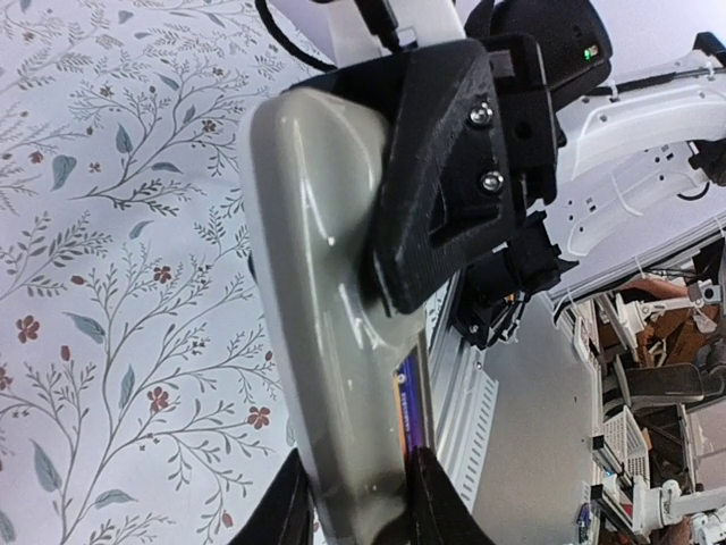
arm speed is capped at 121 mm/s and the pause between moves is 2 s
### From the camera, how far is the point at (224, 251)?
29.5 cm

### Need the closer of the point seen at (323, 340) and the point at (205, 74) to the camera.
the point seen at (323, 340)

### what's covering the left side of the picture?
a white surface with a floral print

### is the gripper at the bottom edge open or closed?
it's partly open, with its two black fingers spread apart around the end of an object.

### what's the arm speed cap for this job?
121 mm/s

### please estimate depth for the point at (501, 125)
11.8 cm

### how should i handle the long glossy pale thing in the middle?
grip it gently but firmly, it may be slippery

